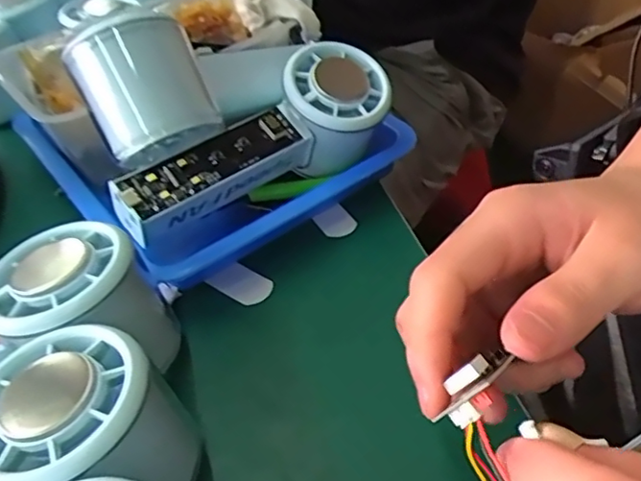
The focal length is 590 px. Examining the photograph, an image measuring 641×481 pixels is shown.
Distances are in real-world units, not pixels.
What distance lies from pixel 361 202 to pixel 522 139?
86.5 centimetres

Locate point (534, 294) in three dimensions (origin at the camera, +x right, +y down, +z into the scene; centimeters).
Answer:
(6.8, 1.7, 18.0)

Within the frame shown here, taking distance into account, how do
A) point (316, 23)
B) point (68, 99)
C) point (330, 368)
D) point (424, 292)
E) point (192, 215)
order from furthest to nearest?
point (316, 23), point (68, 99), point (192, 215), point (330, 368), point (424, 292)

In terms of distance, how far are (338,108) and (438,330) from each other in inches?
6.33

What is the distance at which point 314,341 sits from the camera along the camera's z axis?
0.277 m

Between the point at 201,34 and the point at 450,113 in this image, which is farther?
the point at 450,113

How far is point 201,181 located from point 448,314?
0.153 meters

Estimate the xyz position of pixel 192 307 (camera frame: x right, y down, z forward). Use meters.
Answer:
(-0.062, 0.033, 0.293)

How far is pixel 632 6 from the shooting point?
1.480 metres

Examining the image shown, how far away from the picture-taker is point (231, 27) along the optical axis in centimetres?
37.1

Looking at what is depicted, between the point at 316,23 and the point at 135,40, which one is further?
the point at 316,23

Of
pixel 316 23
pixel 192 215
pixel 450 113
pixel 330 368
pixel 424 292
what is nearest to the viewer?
pixel 424 292

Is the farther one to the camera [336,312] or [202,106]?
[202,106]

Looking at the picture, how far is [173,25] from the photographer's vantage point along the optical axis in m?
0.287

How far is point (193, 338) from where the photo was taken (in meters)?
0.273

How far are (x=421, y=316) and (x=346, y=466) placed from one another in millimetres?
88

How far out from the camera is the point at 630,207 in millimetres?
195

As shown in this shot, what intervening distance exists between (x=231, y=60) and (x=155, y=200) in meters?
0.095

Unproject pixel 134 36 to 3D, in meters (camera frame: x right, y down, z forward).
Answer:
(-0.084, -0.093, 0.277)

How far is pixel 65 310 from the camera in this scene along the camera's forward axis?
214 mm

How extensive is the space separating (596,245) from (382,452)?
11.7 centimetres

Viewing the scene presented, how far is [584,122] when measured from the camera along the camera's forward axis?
115.1 cm

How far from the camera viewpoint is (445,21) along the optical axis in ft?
2.329
